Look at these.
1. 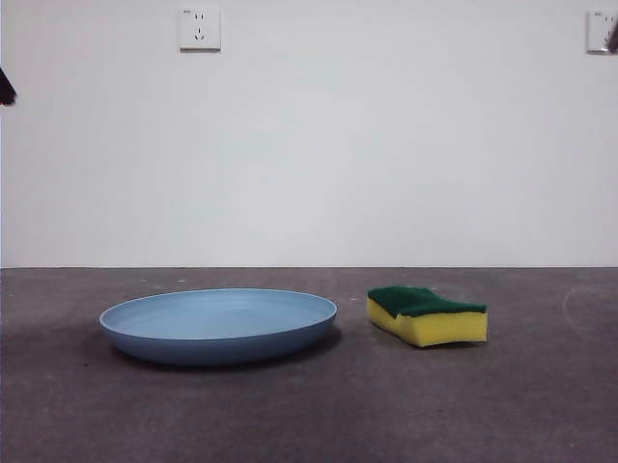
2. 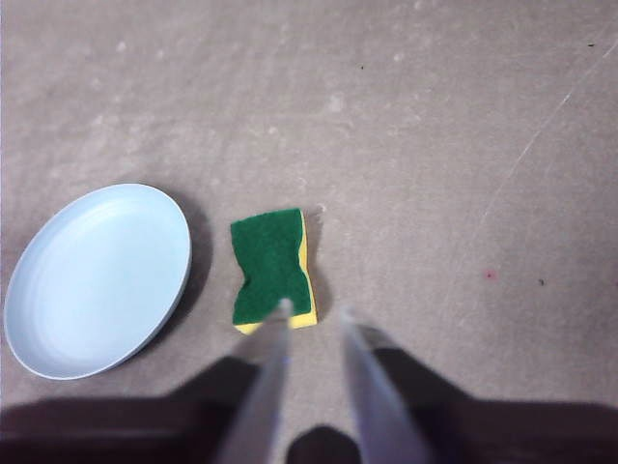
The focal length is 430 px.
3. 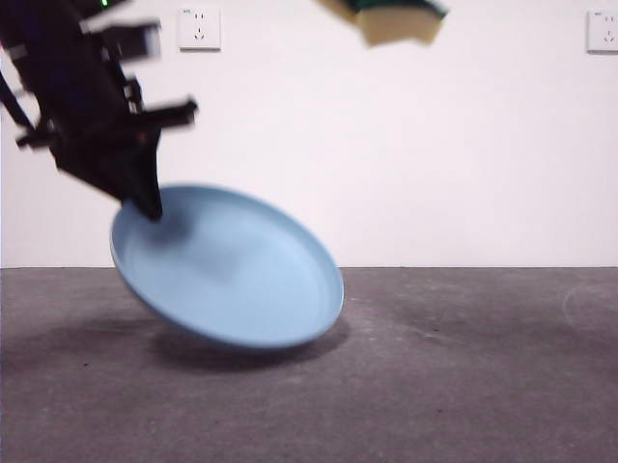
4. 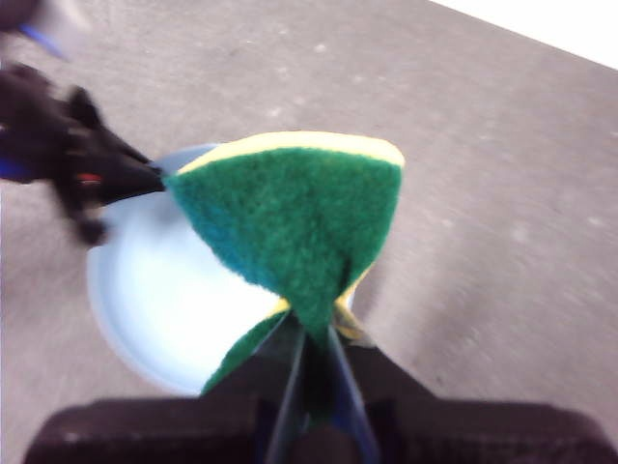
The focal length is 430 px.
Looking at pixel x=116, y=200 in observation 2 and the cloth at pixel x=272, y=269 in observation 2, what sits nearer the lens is the cloth at pixel x=272, y=269 in observation 2.
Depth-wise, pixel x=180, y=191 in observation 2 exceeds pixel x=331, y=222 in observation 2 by 70 mm.
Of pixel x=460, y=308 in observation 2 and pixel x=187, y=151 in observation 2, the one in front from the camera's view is pixel x=460, y=308 in observation 2.
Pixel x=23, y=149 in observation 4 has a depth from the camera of 284 mm.
